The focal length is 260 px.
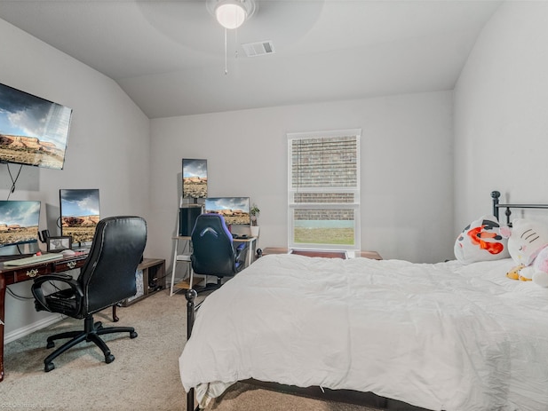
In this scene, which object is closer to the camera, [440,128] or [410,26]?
[410,26]

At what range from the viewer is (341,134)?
3543 millimetres

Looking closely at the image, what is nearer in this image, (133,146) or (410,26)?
(410,26)

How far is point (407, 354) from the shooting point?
1.08 meters

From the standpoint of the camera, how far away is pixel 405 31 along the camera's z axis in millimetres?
2525

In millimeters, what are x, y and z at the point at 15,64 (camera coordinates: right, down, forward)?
(-2421, -1322, 2456)

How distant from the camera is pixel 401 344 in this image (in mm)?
1082

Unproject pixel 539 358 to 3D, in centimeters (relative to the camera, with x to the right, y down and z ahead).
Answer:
(102, 59, 99)

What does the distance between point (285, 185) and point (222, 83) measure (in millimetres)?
1612

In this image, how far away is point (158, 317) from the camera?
9.30 ft

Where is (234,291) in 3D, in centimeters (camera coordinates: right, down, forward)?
(-22, 49, 147)

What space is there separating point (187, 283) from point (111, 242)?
1936 millimetres

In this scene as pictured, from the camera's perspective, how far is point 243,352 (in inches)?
49.4

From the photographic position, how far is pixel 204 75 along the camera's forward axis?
335 cm

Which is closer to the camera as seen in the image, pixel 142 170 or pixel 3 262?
pixel 3 262

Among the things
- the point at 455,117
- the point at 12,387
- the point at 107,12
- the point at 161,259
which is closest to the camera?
the point at 12,387

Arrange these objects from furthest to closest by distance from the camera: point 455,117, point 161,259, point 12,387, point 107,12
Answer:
point 161,259
point 455,117
point 107,12
point 12,387

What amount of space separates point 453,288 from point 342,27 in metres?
2.40

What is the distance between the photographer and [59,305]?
199cm

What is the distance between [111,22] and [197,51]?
0.80 metres

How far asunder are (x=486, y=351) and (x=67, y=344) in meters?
2.69

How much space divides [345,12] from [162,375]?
3.24 meters

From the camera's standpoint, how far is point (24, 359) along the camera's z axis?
2083 millimetres
